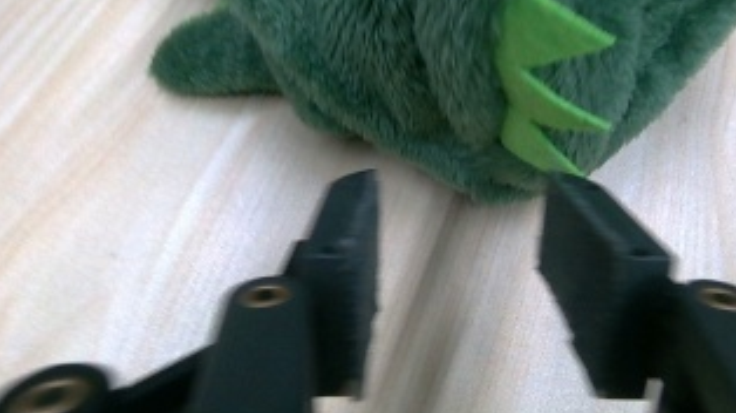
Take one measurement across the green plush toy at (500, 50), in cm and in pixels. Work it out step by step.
Actual size ≈ 15.9 cm
Edges: (158, 50), (711, 50)
Size in the image = 711 - 158 = 553 px
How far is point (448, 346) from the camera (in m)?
0.14
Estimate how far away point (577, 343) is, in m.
0.09
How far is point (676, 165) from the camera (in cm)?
16.2
